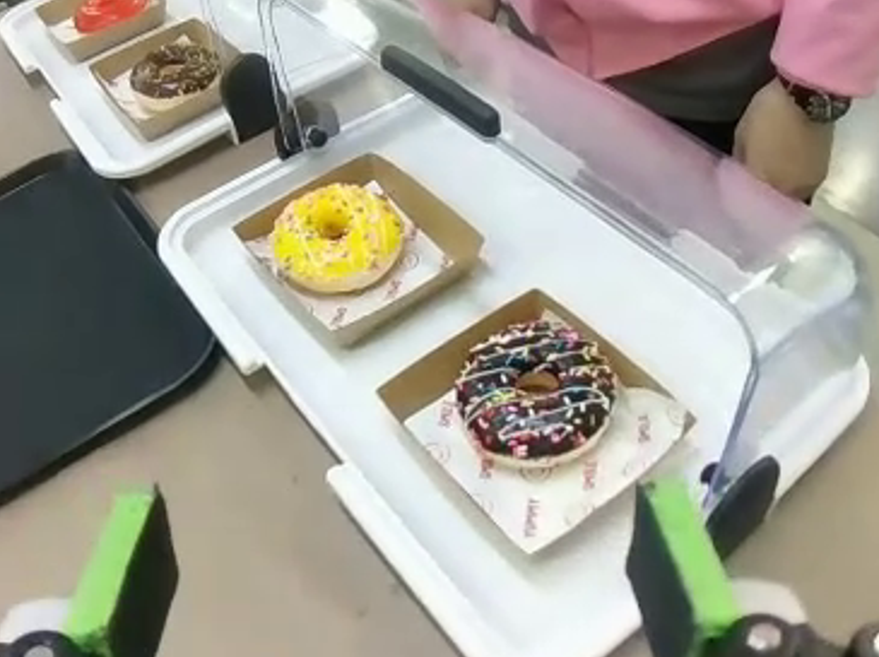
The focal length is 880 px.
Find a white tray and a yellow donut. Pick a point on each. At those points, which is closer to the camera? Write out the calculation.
White tray: at (535, 622), depth ≈ 40.8 cm
Yellow donut: at (335, 241), depth ≈ 61.1 cm
Depths: 40.8 < 61.1
Answer: white tray
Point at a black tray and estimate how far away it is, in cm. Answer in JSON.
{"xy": [25, 321], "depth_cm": 69.2}
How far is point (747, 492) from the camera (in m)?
0.369
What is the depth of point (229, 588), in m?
0.470
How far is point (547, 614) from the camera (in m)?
0.409
